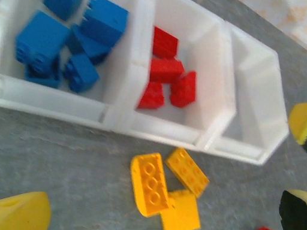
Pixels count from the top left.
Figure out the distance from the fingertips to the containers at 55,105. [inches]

Approximately 6.4 inches.

